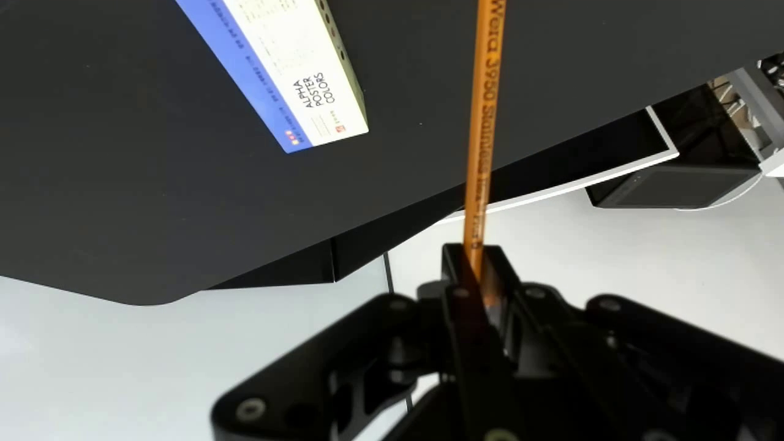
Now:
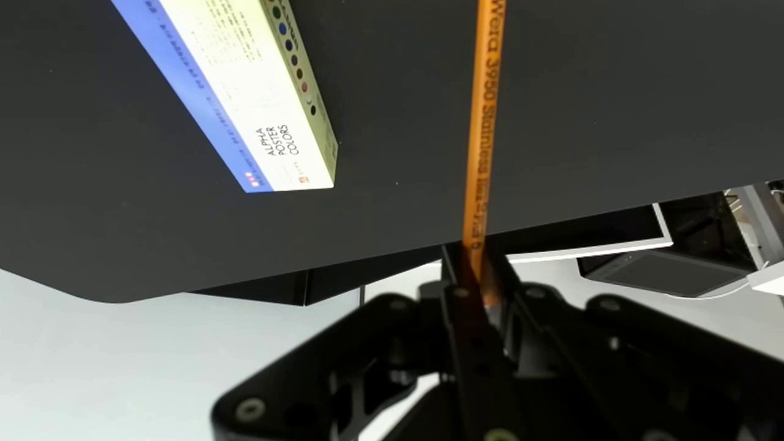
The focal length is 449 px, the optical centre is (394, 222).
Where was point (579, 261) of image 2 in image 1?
[589, 190]
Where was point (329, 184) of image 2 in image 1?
[365, 128]
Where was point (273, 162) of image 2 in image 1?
[311, 115]
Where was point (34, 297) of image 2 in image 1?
[78, 316]
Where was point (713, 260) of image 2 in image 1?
[720, 165]
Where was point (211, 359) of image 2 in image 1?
[256, 345]
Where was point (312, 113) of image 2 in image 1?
[342, 57]
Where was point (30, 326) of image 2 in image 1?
[81, 344]
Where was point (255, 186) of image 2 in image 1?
[294, 144]
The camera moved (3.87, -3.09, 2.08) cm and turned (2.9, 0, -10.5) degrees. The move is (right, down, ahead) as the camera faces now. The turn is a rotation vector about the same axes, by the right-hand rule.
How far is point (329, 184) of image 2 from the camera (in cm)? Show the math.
Same point in image 1: (365, 128)
Lens distortion: small
Without the rotation = (365, 128) rotated by (-2.9, 0, 10.5) degrees = (381, 148)
Parallax in x = 381 - 329 = 52 px
Pixels from centre = 381 - 394 = -13 px
Depth = (focal length · move right - pixels from centre · move ahead) / parallax = (449 · 3.87 - (-13) · 2.08) / 52 = (1737.63 - (-27.04)) / 52 = 1764.67 / 52 = 33.9 cm
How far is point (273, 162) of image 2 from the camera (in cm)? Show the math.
Same point in image 1: (311, 115)
Lens distortion: small
Without the rotation = (311, 115) rotated by (-2.9, 0, 10.5) degrees = (331, 126)
Parallax in x = 331 - 273 = 58 px
Pixels from centre = 331 - 394 = -63 px
Depth = (focal length · move right - pixels from centre · move ahead) / parallax = (449 · 3.87 - (-63) · 2.08) / 58 = (1737.63 - (-131.04)) / 58 = 1868.67 / 58 = 32.2 cm
